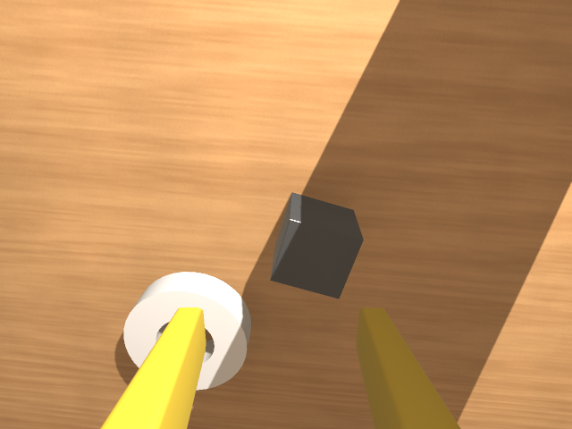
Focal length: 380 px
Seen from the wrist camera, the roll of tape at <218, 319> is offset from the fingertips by three centimetres to the left.
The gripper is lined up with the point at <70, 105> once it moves ten centimetres to the left and five centimetres up.
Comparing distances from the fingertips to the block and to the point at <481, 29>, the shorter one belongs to the block.
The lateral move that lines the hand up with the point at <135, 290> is eight centimetres to the left.
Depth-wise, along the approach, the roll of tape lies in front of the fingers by eight centimetres.
